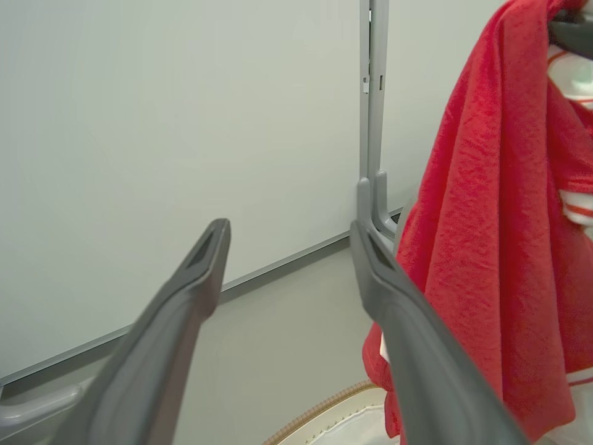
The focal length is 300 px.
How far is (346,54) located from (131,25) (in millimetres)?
481

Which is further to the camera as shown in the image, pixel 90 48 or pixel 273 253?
pixel 273 253

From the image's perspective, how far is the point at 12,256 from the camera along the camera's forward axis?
0.560 meters

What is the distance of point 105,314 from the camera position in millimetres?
705

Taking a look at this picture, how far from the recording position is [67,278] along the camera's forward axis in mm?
630

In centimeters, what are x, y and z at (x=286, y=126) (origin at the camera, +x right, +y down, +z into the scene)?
(-2.2, -23.8, 74.4)

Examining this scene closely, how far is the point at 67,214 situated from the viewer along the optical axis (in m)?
0.582

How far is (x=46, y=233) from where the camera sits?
1.888 ft

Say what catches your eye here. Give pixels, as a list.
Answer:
- hanging garment (503, 248)

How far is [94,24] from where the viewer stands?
47.4 cm

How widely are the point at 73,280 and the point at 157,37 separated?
1.764ft

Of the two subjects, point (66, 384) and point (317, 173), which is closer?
point (66, 384)

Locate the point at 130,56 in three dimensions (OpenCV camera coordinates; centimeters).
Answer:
(-29.8, -30.1, 52.7)

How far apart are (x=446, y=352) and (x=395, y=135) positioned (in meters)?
0.952

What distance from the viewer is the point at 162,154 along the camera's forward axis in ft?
2.064

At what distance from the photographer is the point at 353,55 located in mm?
756

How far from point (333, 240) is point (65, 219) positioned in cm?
71.5
